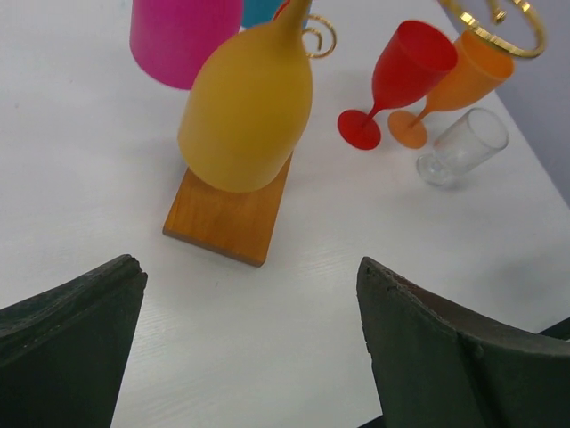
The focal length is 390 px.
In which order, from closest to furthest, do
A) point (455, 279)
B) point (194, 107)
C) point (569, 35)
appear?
point (194, 107), point (455, 279), point (569, 35)

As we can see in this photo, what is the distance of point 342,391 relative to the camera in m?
0.432

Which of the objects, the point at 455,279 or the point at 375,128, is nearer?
the point at 455,279

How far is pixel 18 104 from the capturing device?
0.432 metres

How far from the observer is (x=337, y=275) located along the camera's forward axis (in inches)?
19.33

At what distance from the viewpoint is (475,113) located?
54.1 centimetres

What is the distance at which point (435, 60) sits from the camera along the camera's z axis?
1.600 ft

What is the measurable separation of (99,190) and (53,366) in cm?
38.2

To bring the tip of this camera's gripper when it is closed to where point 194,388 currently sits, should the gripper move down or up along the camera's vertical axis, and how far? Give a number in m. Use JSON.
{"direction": "down", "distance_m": 0.157}

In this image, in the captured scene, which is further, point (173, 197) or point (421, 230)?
point (421, 230)

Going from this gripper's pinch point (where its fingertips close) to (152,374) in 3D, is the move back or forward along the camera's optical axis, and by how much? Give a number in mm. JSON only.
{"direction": "forward", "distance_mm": 223}

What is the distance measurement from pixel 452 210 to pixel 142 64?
1.629ft

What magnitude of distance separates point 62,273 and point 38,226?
0.187 ft

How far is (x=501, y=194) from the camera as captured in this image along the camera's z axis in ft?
2.175

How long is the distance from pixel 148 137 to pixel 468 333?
18.21 inches

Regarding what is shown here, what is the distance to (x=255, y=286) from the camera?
0.445 metres

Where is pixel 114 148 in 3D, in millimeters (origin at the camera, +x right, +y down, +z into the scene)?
(-205, -79, 452)

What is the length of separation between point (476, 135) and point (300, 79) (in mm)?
385

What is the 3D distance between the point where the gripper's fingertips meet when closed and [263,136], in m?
0.107

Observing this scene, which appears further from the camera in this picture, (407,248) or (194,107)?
(407,248)

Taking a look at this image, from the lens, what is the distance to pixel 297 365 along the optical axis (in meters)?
0.427

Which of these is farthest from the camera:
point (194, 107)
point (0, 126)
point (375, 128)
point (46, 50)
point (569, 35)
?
point (569, 35)

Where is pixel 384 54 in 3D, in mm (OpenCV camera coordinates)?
(121, -196, 484)

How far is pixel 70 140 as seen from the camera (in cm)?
43.7

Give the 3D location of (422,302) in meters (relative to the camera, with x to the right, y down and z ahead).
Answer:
(0.034, 0.022, 0.097)

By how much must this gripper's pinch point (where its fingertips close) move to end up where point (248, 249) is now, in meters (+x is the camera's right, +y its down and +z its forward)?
(-0.028, 0.022, 0.292)
